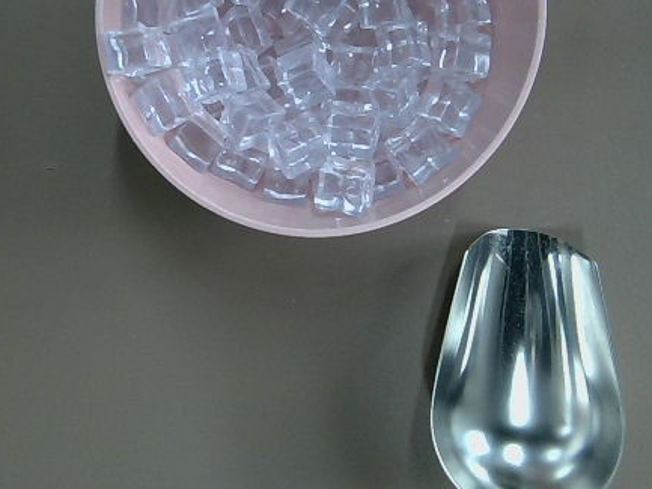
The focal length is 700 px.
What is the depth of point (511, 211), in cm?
39.4
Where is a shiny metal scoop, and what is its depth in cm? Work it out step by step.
Pixel: (524, 416)
Edges: (434, 394), (613, 368)
Apparent span = √((613 - 434)² + (394 - 368)²) = 181 px
Actual span ≈ 9.4 cm
Depth = focal length × actual span / apparent span = 700 × 9.4 / 181 = 36.4 cm
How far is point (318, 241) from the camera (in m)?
0.404
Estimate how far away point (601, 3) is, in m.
0.386
